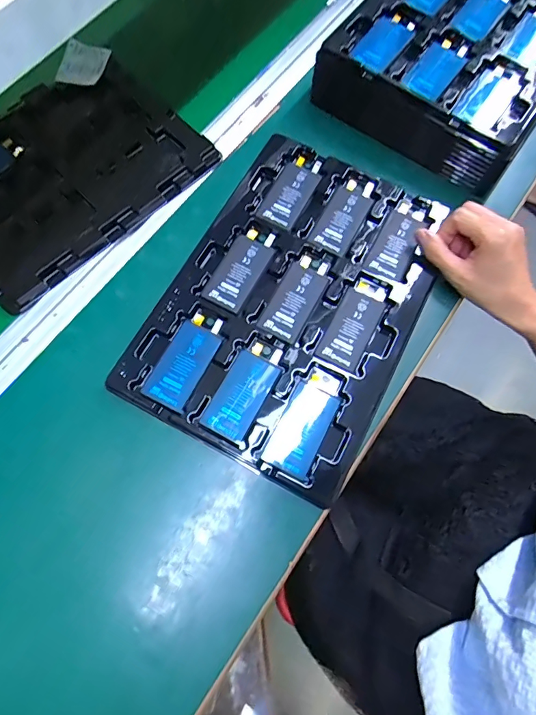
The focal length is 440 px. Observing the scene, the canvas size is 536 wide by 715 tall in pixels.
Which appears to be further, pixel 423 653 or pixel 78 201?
pixel 78 201

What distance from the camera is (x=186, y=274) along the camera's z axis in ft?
1.405

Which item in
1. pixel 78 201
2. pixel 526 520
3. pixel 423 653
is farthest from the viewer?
pixel 78 201

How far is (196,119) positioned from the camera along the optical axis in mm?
1051

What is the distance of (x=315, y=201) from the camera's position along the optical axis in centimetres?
46.8

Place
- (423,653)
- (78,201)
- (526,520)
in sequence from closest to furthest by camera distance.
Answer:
(423,653), (526,520), (78,201)

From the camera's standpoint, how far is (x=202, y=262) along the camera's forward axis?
43.4 cm

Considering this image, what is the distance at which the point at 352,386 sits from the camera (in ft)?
1.300

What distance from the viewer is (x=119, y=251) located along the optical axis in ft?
1.464

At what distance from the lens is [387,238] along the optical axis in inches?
17.82

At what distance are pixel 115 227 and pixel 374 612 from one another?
472mm

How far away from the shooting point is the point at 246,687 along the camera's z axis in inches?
32.95

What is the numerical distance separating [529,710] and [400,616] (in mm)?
178

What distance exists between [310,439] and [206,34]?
90.1 cm

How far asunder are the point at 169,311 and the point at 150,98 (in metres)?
0.265

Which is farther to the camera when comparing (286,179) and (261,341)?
(286,179)

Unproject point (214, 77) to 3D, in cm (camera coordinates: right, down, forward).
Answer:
(-11.6, -60.4, 94.4)

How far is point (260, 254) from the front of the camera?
446 millimetres

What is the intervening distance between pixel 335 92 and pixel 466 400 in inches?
15.38

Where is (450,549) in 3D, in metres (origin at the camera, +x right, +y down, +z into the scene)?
(0.175, 0.185, 0.420)

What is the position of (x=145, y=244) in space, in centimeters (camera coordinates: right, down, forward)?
(-12.5, -11.6, 45.0)

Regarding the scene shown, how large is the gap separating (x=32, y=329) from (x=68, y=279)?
5.9 cm

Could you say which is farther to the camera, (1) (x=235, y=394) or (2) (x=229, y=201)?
(2) (x=229, y=201)
